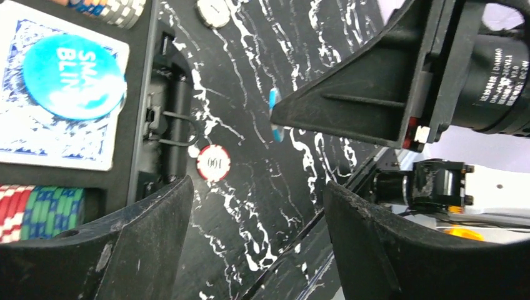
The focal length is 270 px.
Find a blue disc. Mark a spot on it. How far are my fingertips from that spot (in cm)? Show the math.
Where the fingertips would meet: at (255, 184), depth ≈ 14.9 cm
Blue disc: at (74, 79), depth ≈ 15.3 cm
Ahead = object depth - fingertip depth = 15.3 - 14.9 = 0.4 cm
Right of the fingertips ≈ -10.4 cm
Down from the fingertips ≈ -5.9 cm
Straight-line distance = √(ahead² + right² + down²) = √(0.4² + (-10.4)² + (-5.9)²) = 12.0 cm
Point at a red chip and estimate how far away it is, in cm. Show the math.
Location: (214, 157)
Opposite edges: (205, 147), (221, 179)
Size in pixels = √((221 - 205)² + (179 - 147)²) = 36 px
Physical size ≈ 3.9 cm
Depth = focal length × physical size / size in pixels = 270 × 3.9 / 36 = 29.2 cm
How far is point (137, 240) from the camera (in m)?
0.084
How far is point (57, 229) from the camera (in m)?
0.151
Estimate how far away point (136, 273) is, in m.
0.084
